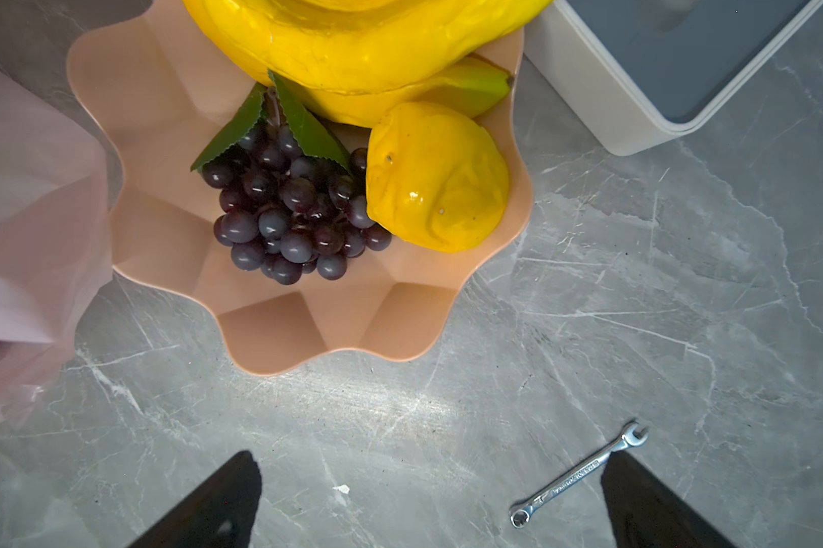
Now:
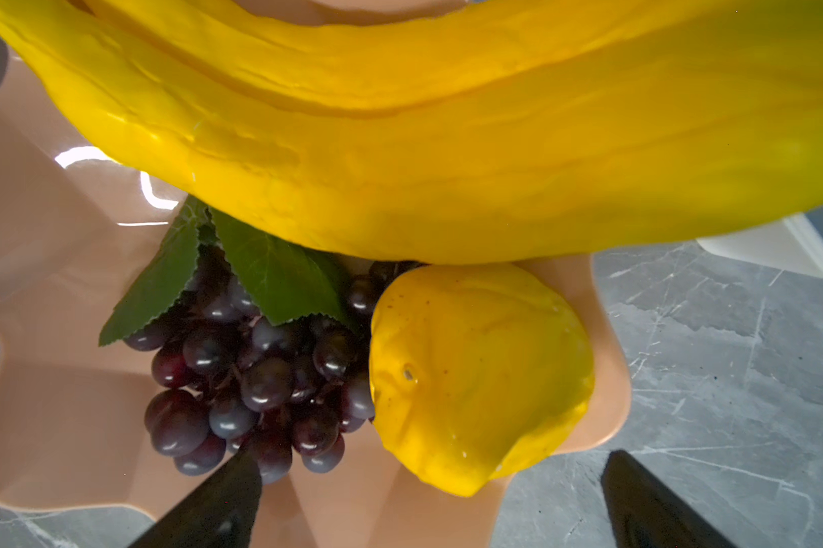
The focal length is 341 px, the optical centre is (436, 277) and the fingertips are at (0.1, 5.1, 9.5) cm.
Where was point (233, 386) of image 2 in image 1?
[275, 206]
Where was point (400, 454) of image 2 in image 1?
[380, 207]
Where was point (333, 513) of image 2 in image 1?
[336, 317]
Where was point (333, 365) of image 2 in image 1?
[342, 195]
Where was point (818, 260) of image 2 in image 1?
[653, 119]
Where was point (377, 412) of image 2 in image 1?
[370, 189]
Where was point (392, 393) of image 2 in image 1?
[379, 173]
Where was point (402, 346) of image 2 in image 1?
[386, 143]
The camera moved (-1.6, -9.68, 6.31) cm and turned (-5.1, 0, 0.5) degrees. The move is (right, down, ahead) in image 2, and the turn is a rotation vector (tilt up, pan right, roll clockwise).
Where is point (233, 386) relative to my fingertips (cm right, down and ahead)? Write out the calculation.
Match in image 1: (275, 206)
Lens distortion: small
With the camera's turn undone = (275, 206) rotated by (5.1, 0, -0.5) degrees = (271, 175)
Parallax in y = 175 - 386 = -211 px
Pixels from centre = 175 - 277 = -102 px
Depth = (focal length * move down - pixels from centre * move ahead) / parallax = (341 * (-9.68) - (-102) * 6.31) / (-211) = (-3300.88 - (-643.62)) / (-211) = -2657.26 / (-211) = 12.6 cm
Right of the camera ~ -7.5 cm
Down from the camera ~ 3.8 cm
Offset = (right, down, depth) - fingertips = (-7.5, 3.8, 12.6) - (0.1, 5.1, 9.5) = (-7.6, -1.3, 3.1) cm
Between the fingers? no
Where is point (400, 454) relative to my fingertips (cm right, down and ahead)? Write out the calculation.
Match in image 1: (380, 207)
Lens distortion: small
With the camera's turn undone = (380, 207) rotated by (5.1, 0, -0.5) degrees = (378, 175)
Parallax in y = 175 - 454 = -279 px
Pixels from centre = 175 - 277 = -102 px
Depth = (focal length * move down - pixels from centre * move ahead) / parallax = (341 * (-9.68) - (-102) * 6.31) / (-279) = (-3300.88 - (-643.62)) / (-279) = -2657.26 / (-279) = 9.5 cm
Right of the camera ~ -1.0 cm
Down from the camera ~ 4.6 cm
Offset = (right, down, depth) - fingertips = (-1.0, 4.6, 9.5) - (0.1, 5.1, 9.5) = (-1.1, -0.5, 0.0) cm
Between the fingers? yes
